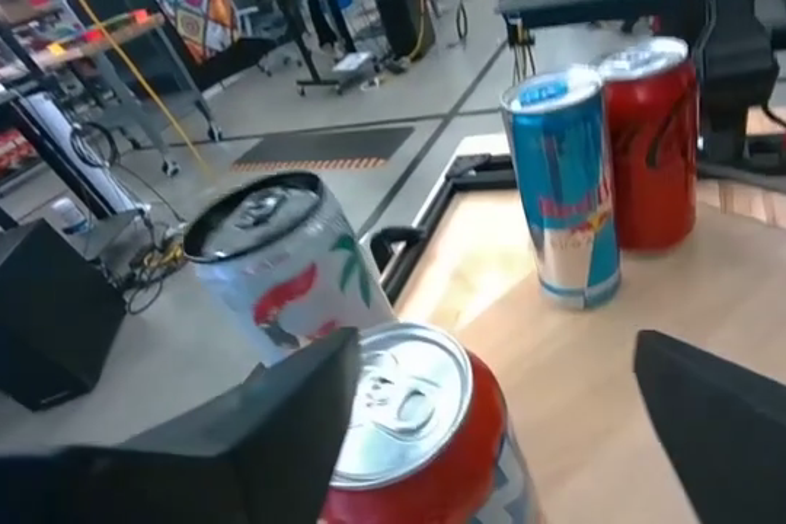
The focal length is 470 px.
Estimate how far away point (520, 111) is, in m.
0.225
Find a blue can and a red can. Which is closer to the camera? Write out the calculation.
Blue can: at (553, 106), depth ≈ 21.7 cm
Red can: at (649, 74), depth ≈ 24.5 cm
Depths: 21.7 < 24.5
Closer: blue can
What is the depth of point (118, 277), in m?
2.574
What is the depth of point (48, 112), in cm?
257.1
